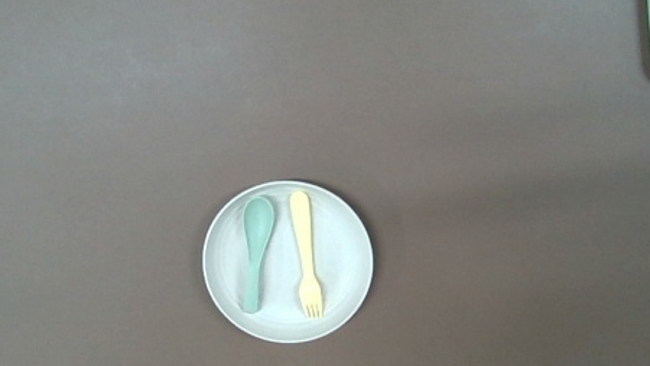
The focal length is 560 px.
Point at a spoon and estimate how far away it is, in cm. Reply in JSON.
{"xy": [259, 210], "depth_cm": 65.6}
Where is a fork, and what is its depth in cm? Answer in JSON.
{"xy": [311, 292], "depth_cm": 67.7}
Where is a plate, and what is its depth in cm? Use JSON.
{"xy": [343, 252], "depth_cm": 67.5}
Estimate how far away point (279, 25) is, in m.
0.62
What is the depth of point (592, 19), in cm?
61.8
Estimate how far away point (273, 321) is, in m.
0.69
